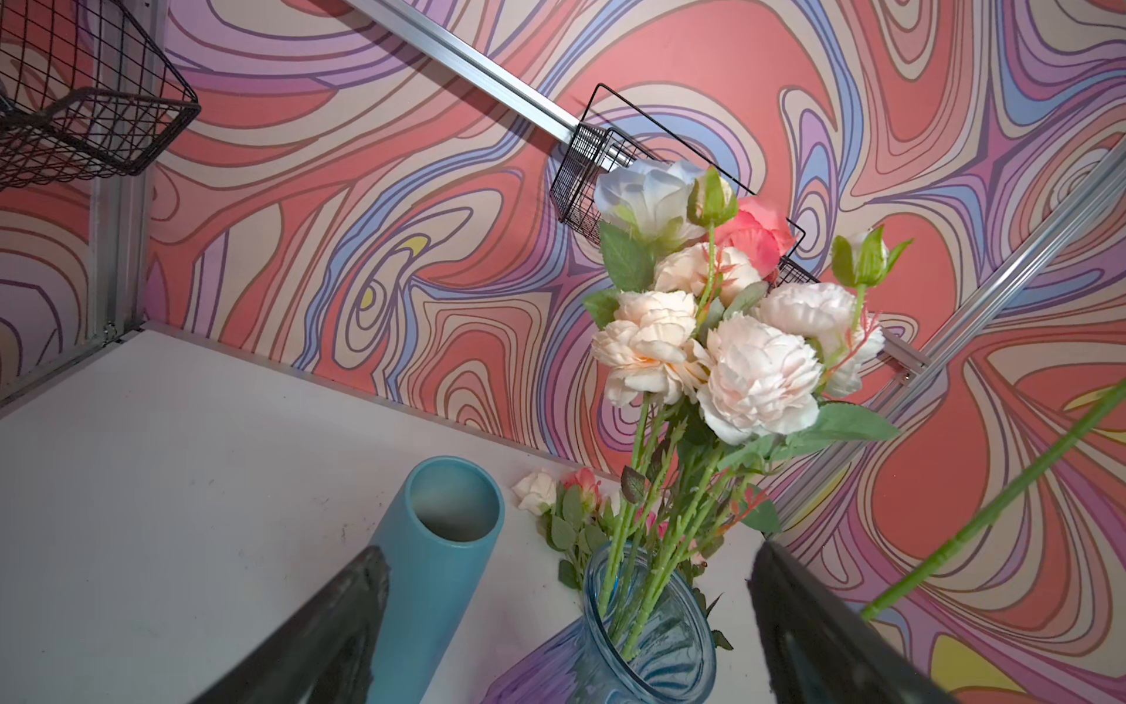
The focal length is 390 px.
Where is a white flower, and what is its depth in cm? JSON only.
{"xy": [756, 397], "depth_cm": 19.6}
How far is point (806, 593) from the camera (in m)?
0.073
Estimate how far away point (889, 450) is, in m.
0.762
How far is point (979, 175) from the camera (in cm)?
62.2
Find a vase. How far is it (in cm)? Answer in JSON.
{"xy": [576, 668], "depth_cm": 27.2}
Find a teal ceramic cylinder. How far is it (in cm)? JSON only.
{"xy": [447, 511], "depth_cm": 30.2}
